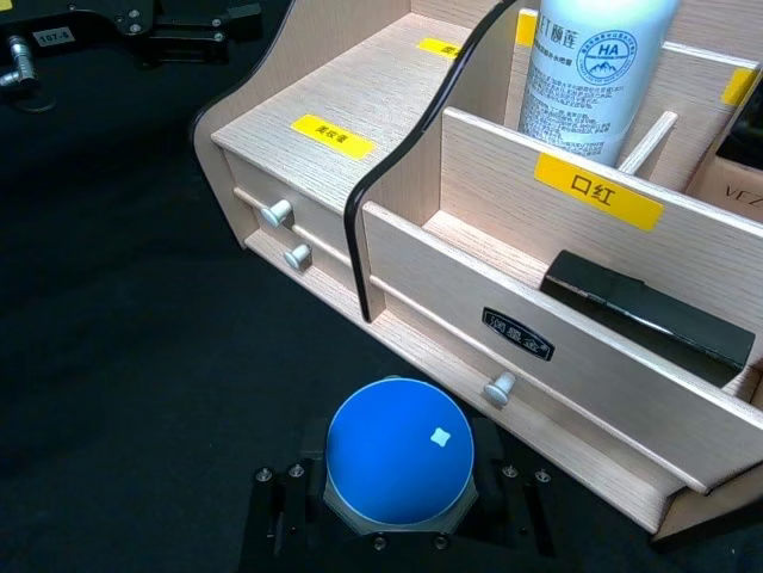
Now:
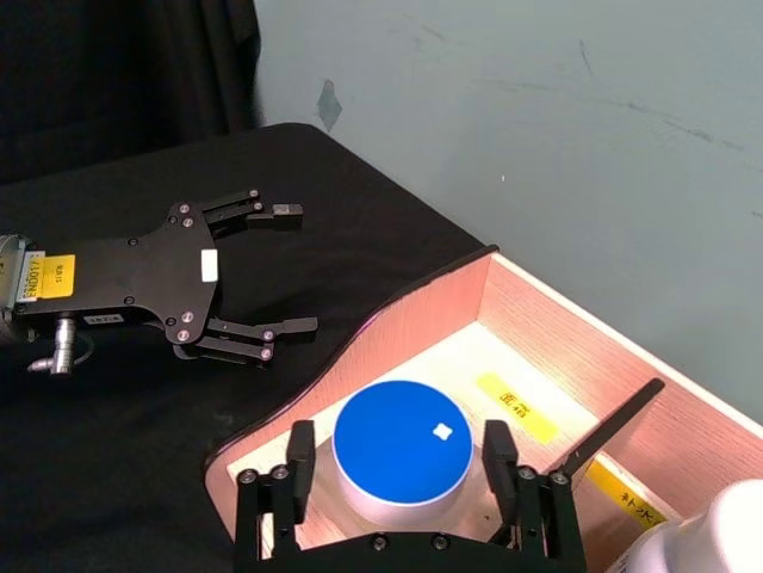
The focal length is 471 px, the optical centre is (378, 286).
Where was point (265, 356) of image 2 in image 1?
[218, 38]
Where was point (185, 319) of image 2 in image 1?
[132, 15]
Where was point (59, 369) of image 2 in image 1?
[25, 75]
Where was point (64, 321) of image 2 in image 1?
[16, 38]
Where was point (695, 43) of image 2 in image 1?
out of view
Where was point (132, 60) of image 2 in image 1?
out of view
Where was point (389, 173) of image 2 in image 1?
out of view
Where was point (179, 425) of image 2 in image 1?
[162, 191]
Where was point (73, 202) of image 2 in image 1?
out of view
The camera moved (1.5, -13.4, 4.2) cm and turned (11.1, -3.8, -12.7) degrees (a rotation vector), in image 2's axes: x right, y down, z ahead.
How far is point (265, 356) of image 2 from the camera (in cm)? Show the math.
Match in image 1: (218, 38)
Lens distortion: small
Corrected for the turn = (218, 38) rotated by (-11.1, 3.8, 12.7) degrees = (306, 125)
Parallax in y = 125 - 356 = -231 px
Pixels from centre = 125 - 286 = -161 px
Depth = (focal length * move down - pixels from centre * move ahead) / parallax = (471 * (-13.4) - (-161) * 4.2) / (-231) = (-6311.4 - (-676.2)) / (-231) = -5635.2 / (-231) = 24.4 cm
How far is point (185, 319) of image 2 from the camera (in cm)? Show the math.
Match in image 1: (132, 15)
Lens distortion: small
Corrected for the turn = (132, 15) rotated by (-11.1, 3.8, 12.7) degrees = (238, 93)
Parallax in y = 93 - 319 = -226 px
Pixels from centre = 93 - 286 = -193 px
Depth = (focal length * move down - pixels from centre * move ahead) / parallax = (471 * (-13.4) - (-193) * 4.2) / (-226) = (-6311.4 - (-810.6)) / (-226) = -5500.8 / (-226) = 24.3 cm
